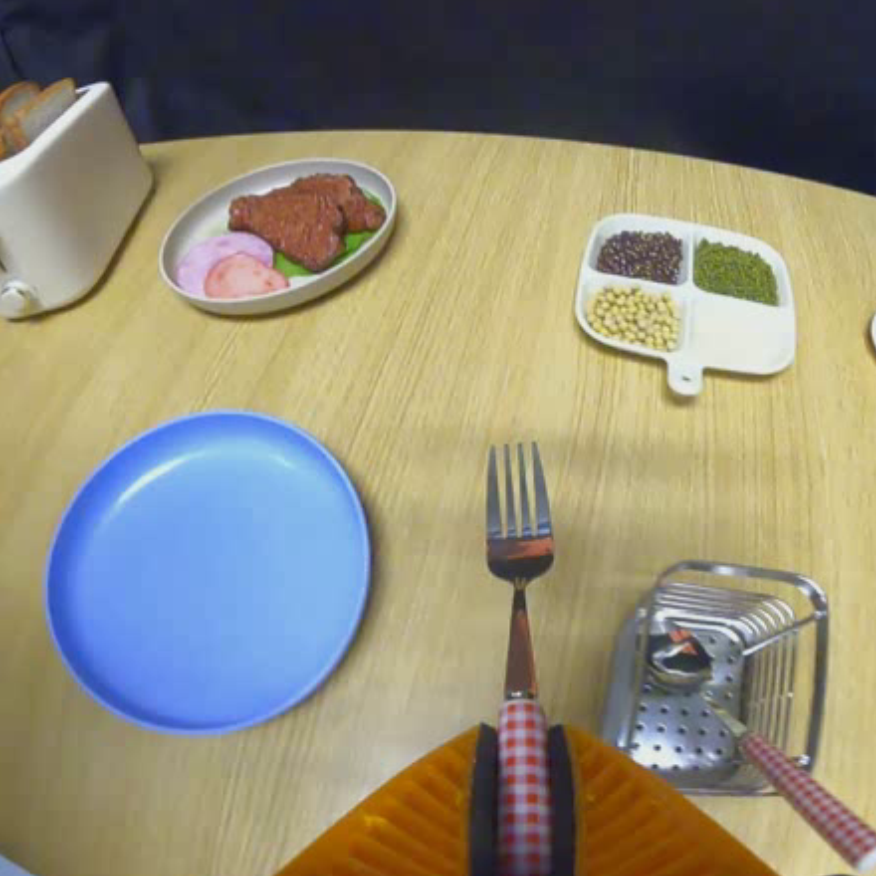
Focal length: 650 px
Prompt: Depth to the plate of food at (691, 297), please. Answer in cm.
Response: About 40.9 cm

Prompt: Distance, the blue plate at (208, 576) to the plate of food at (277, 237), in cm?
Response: About 29.5 cm

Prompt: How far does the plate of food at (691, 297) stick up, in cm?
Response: About 1.9 cm

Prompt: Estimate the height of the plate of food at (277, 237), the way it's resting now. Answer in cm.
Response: About 3.2 cm

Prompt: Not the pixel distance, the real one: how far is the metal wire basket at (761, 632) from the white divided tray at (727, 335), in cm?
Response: About 21.4 cm

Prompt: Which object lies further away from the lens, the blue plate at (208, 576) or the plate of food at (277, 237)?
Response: The plate of food

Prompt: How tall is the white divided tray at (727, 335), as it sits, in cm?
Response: About 1.8 cm

